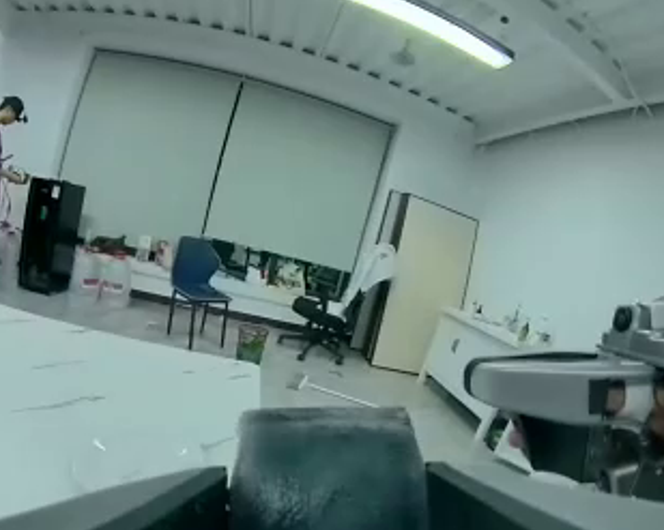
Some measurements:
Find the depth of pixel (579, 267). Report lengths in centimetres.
From the lens, pixel (579, 267) is about 216 centimeters away.
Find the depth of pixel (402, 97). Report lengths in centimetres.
From the lens, pixel (402, 97) is about 345 centimeters away.
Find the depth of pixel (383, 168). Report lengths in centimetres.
From the lens, pixel (383, 168) is about 369 centimeters away.
